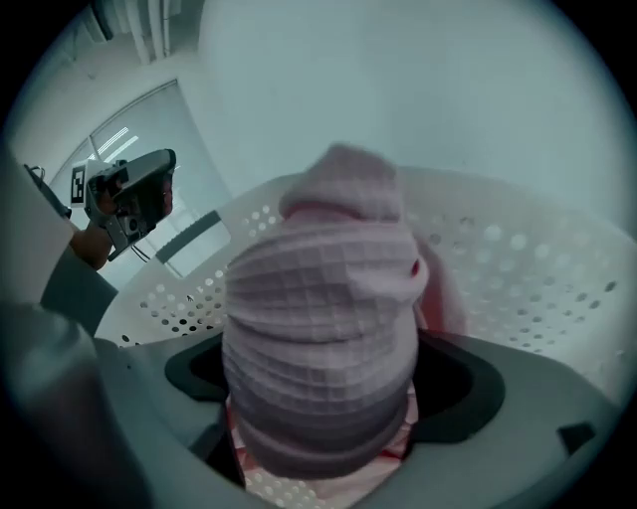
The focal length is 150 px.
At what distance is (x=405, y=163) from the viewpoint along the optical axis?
332 mm

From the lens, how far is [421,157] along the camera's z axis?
293 mm

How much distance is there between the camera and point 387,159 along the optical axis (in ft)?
1.13

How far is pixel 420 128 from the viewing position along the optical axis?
0.819 ft

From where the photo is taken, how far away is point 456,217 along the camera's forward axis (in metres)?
0.28

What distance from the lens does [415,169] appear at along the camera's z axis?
0.31 m

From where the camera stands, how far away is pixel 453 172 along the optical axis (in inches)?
9.98

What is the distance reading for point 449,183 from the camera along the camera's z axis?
0.889ft
